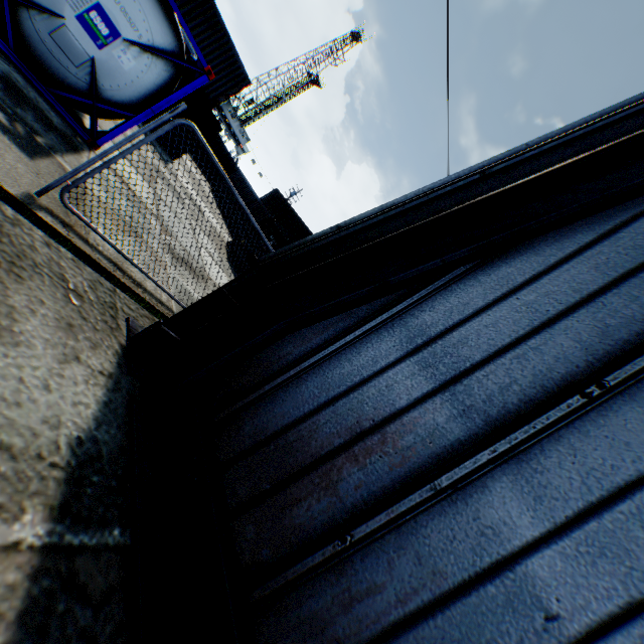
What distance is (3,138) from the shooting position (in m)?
4.13

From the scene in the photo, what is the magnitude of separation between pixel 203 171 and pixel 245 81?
13.4 meters

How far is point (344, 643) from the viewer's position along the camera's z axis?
1.74 meters

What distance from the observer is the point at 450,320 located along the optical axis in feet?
8.45

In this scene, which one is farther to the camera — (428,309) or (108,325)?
(108,325)

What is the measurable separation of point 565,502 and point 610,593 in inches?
14.9

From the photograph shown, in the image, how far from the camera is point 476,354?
2.35 meters

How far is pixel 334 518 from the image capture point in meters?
2.08

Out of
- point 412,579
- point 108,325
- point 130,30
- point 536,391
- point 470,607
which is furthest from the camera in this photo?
point 130,30

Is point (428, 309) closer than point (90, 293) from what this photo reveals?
Yes

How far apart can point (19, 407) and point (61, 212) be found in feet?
12.1

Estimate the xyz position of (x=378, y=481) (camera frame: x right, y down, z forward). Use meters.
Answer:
(0.37, 1.05, 2.11)

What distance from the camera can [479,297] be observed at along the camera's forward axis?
2600mm

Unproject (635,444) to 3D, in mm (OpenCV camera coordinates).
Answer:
(1736, 677, 1783)

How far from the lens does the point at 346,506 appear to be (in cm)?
209

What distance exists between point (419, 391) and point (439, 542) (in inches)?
35.7

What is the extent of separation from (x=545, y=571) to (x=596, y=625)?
0.24 m

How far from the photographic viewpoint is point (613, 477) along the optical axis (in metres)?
1.74

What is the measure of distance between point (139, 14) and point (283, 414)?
25.8ft

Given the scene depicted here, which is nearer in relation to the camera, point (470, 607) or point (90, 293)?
point (470, 607)

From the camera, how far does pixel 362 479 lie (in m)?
2.15

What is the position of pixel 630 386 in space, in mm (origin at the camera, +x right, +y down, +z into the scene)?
(1853, 390, 1935)

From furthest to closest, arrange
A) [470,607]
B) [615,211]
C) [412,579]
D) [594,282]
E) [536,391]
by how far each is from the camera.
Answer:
1. [615,211]
2. [594,282]
3. [536,391]
4. [412,579]
5. [470,607]
